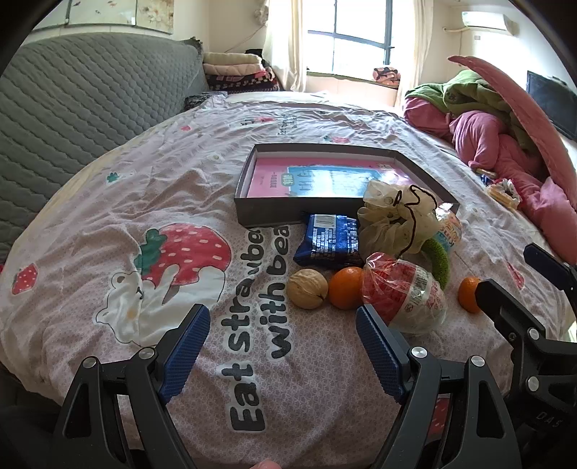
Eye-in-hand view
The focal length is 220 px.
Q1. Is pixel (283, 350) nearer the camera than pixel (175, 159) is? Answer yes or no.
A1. Yes.

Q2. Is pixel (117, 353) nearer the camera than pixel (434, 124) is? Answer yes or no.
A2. Yes.

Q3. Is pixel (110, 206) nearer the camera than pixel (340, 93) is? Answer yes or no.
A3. Yes.

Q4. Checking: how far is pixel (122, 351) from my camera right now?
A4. 13.8 cm.

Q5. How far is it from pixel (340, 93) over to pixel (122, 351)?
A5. 314.8 cm.

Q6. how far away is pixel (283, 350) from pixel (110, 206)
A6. 34.0 cm.

